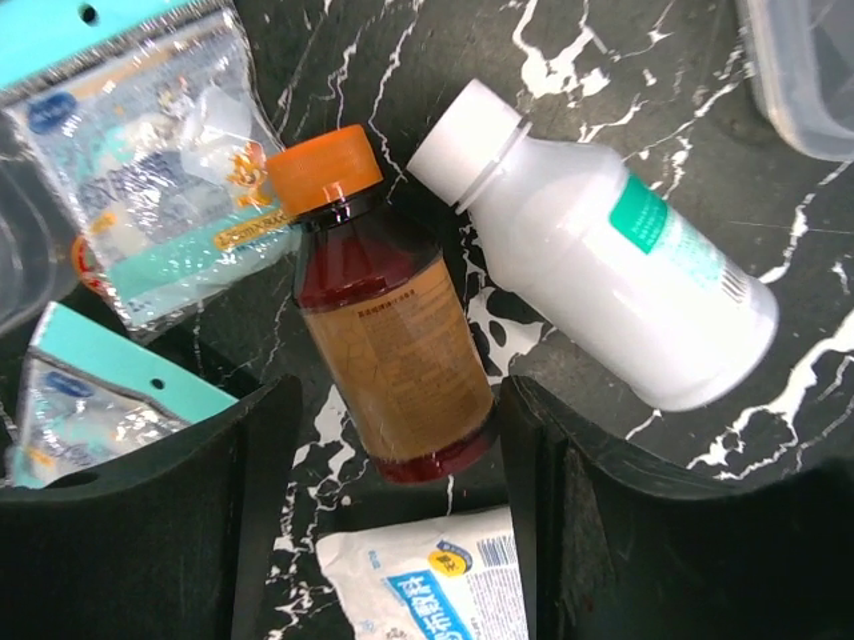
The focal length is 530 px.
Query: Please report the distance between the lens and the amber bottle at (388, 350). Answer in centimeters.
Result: Measured from the camera, the amber bottle at (388, 350) is 13.7 cm away.
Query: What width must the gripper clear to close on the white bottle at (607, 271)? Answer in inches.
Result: The real width of the white bottle at (607, 271) is roughly 1.6 in.
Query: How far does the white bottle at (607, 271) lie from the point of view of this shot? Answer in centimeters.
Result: The distance between the lens and the white bottle at (607, 271) is 12.6 cm.
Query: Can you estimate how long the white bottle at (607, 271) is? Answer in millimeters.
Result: Judging from the image, the white bottle at (607, 271) is about 99 mm long.
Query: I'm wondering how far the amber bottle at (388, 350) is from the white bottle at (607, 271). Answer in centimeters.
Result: Between the white bottle at (607, 271) and the amber bottle at (388, 350), the distance is 5.8 cm.
